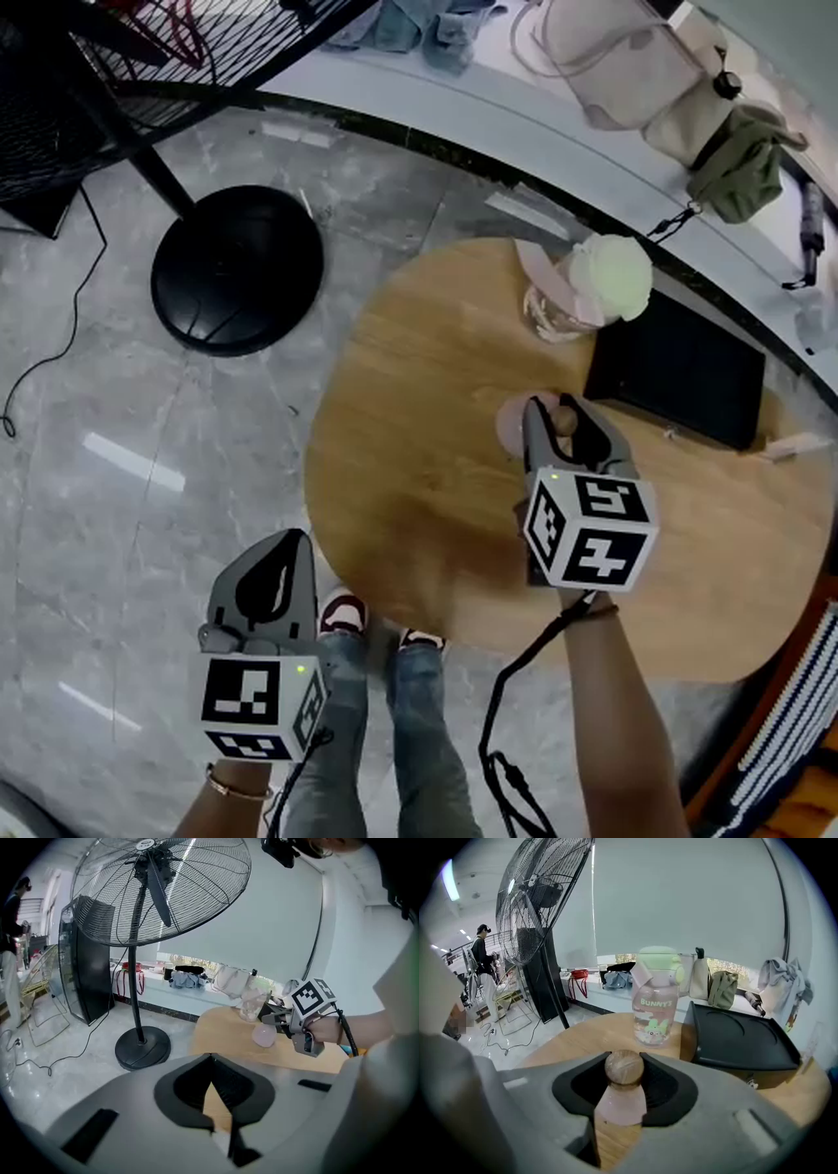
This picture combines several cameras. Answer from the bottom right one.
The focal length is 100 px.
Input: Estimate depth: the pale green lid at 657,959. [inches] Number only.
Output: 4.7
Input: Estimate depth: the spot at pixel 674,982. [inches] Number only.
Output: 4.9
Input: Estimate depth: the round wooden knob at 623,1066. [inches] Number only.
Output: 3.1
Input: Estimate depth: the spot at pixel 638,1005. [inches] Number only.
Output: 6.1
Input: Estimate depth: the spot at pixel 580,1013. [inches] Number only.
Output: 45.9
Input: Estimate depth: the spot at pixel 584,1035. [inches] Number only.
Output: 9.1
